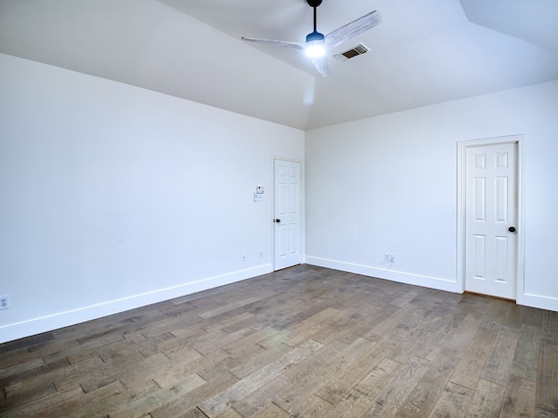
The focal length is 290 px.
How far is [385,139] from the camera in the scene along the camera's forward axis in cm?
478

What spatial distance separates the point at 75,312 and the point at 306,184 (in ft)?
13.9

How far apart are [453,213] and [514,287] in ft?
3.89

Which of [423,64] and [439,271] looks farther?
[439,271]

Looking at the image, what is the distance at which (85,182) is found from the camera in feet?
11.0

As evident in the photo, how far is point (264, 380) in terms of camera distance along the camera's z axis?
2.23 m

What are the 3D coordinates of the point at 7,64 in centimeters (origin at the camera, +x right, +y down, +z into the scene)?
(-260, -139, 292)

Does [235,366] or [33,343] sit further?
[33,343]

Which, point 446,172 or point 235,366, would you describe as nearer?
point 235,366

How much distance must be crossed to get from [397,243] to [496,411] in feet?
9.88

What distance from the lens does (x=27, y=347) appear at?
2844 millimetres

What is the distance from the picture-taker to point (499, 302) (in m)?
3.71

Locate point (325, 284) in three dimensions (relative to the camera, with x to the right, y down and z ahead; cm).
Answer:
(74, 120, 463)

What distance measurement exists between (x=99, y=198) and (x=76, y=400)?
2.11 meters

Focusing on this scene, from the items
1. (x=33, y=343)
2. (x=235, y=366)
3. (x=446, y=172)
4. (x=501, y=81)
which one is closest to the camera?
(x=235, y=366)

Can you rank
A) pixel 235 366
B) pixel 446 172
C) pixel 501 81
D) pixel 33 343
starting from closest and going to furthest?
pixel 235 366 → pixel 33 343 → pixel 501 81 → pixel 446 172

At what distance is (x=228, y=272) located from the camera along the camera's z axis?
15.6 ft

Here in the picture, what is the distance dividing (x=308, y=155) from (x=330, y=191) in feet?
3.06

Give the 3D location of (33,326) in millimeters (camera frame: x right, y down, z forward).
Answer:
(-2483, 1196, 3078)

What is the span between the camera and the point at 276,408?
75.7 inches

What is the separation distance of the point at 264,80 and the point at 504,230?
3.88 metres

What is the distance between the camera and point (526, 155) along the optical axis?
11.5 feet

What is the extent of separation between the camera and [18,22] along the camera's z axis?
105 inches
